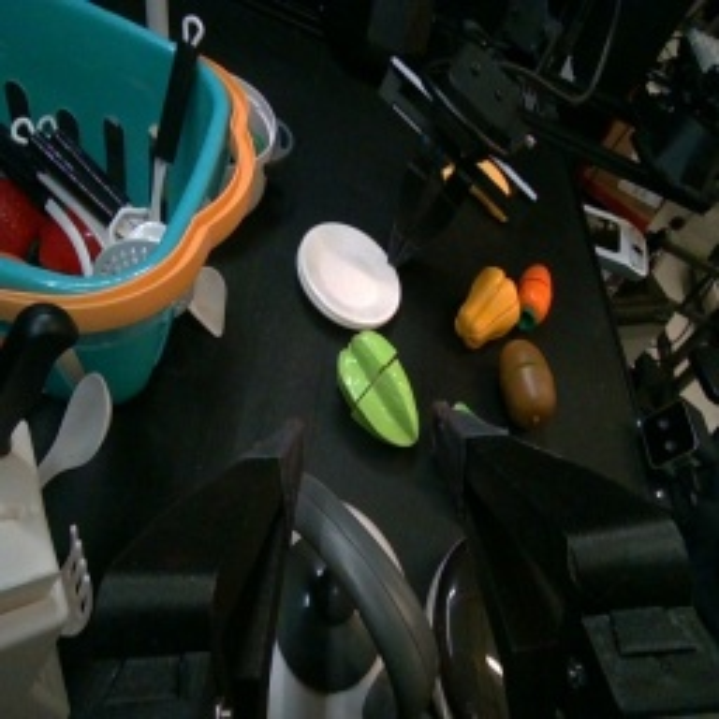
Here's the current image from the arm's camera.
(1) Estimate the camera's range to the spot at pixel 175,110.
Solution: 29.1 cm.
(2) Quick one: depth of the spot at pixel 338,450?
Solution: 34.0 cm.
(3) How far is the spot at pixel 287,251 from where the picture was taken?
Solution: 42.5 cm.
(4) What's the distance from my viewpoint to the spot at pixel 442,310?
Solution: 44.5 cm.
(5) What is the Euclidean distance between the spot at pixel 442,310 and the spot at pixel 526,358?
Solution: 9.4 cm.
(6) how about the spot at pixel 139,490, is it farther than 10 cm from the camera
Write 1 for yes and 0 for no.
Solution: 1
